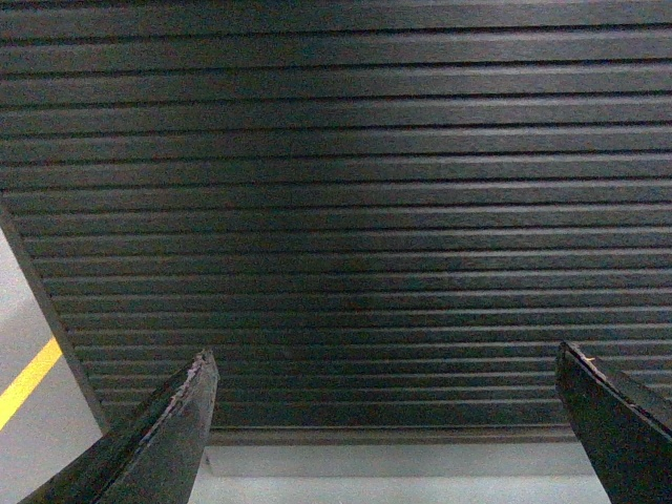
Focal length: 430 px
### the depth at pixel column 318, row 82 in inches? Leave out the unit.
11.9

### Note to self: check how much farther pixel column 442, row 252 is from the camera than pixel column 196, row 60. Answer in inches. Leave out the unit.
3.1

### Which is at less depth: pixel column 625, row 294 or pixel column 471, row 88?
pixel column 471, row 88

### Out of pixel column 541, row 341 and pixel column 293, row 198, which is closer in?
pixel column 293, row 198

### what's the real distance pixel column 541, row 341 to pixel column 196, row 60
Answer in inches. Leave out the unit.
15.9

